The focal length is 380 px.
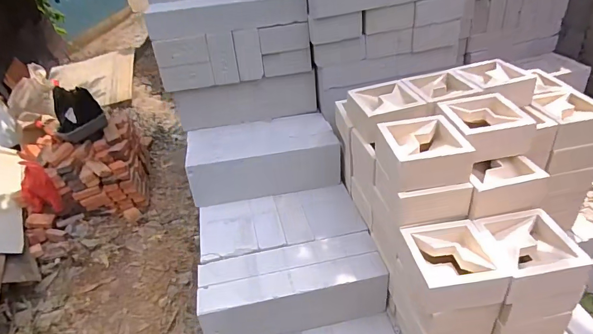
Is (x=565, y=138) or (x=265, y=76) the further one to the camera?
(x=265, y=76)

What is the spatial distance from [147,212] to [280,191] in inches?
40.06

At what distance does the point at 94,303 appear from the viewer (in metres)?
1.663

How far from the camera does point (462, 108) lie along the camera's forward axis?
3.553 feet

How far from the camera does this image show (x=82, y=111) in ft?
6.456

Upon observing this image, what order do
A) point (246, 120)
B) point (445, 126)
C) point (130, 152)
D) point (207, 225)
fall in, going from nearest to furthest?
point (445, 126)
point (207, 225)
point (246, 120)
point (130, 152)

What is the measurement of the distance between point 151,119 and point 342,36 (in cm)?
184.8

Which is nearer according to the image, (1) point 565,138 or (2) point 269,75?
(1) point 565,138

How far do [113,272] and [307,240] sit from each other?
1068mm

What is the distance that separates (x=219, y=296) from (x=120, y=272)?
3.016 feet

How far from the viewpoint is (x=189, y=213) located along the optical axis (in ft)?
6.886

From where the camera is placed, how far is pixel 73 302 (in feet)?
5.471

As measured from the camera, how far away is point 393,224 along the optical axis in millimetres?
1023

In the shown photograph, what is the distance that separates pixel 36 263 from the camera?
1.757m

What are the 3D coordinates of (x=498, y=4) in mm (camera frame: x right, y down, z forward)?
(927, -745, 1755)

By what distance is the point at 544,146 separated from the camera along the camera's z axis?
1121 mm

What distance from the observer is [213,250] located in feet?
4.010

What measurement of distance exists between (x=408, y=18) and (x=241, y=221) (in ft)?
2.985

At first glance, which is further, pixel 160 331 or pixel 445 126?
pixel 160 331

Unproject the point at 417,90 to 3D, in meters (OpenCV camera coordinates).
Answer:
(0.363, -0.231, 1.150)

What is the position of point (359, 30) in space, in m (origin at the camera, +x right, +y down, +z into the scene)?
(0.219, -0.473, 1.326)

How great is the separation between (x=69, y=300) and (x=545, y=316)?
177.5 cm

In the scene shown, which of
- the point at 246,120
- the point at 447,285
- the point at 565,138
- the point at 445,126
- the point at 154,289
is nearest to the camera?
the point at 447,285
